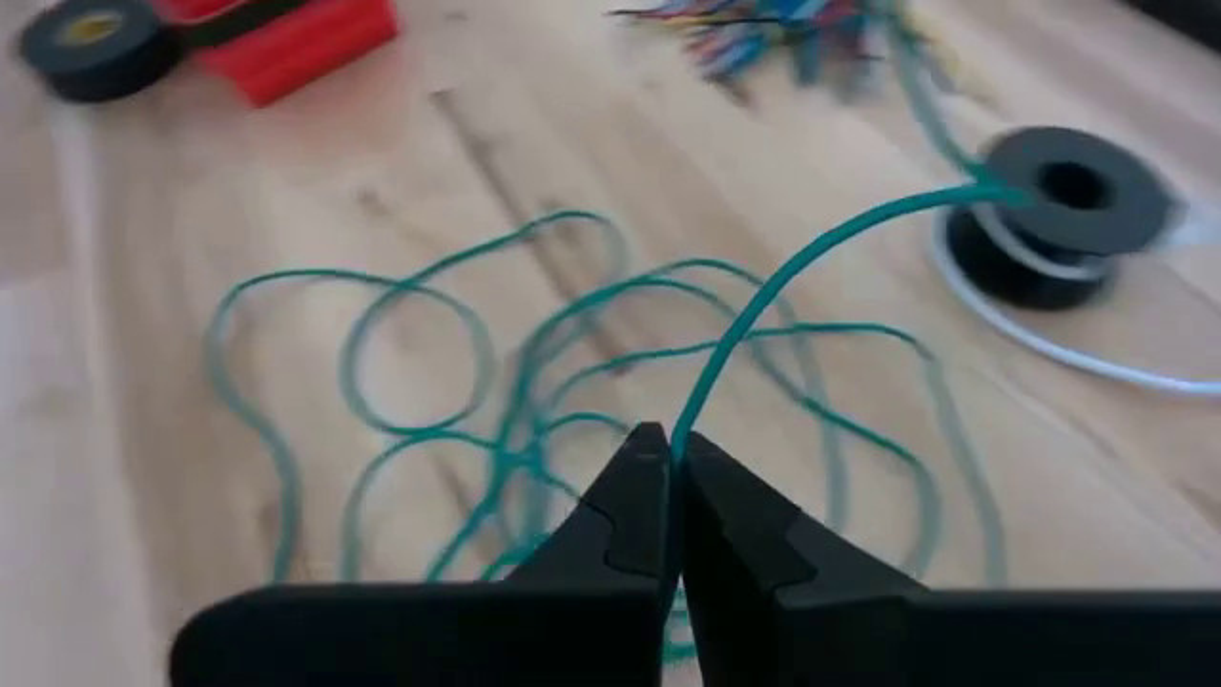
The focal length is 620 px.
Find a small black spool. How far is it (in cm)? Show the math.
Position in the image: (1036, 250)
Opposite edges: (978, 287), (1118, 147)
Size in pixels = √((1118 − 978)² + (287 − 147)²) = 198 px
Physical size ≈ 7.3 cm
Depth = focal length × physical size / size in pixels = 620 × 7.3 / 198 = 22.9 cm
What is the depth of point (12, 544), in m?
0.210
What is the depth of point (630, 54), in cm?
33.2
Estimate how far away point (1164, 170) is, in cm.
27.5
